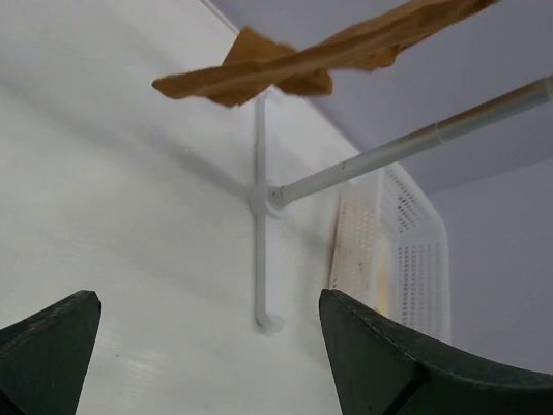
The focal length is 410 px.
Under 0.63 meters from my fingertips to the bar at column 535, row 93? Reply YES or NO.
YES
